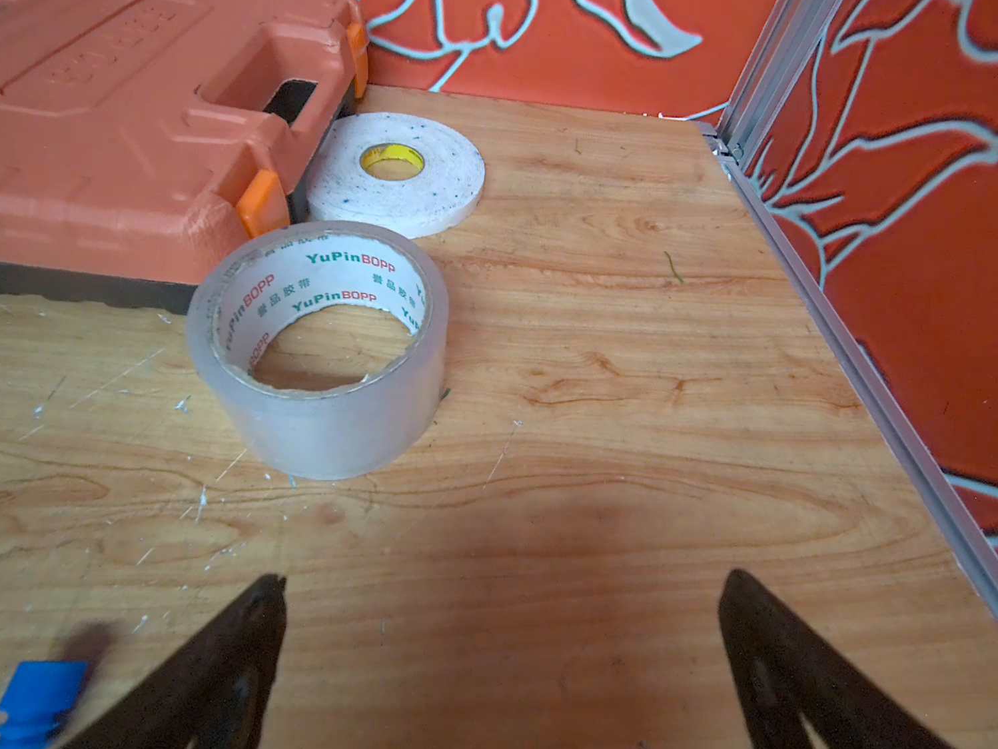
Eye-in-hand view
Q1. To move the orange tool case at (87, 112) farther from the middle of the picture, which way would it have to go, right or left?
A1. left

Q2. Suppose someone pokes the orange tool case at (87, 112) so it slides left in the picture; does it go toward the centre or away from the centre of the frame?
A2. away from the centre

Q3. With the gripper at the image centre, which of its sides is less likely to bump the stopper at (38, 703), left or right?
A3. right

